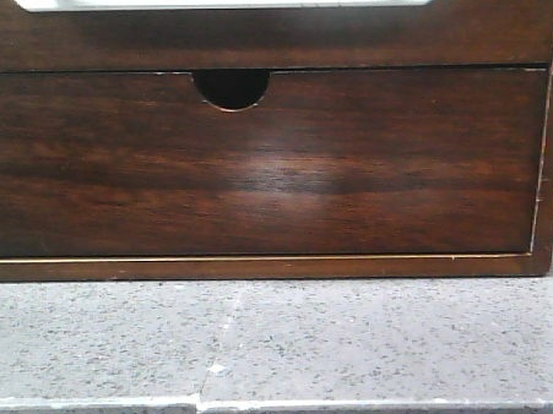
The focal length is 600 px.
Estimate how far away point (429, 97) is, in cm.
31.1
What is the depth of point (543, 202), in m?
0.329
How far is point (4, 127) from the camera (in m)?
0.317
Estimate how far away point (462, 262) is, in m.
0.342
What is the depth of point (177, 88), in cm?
31.0
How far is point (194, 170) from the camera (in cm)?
32.4
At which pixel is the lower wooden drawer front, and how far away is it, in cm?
(57, 164), 32.5 cm
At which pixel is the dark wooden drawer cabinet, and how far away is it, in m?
(433, 141), 0.318 m
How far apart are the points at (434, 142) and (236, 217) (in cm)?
11.5
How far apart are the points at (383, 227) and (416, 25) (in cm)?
10.4
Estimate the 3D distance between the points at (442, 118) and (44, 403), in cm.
22.9
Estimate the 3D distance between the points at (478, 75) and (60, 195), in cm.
23.3
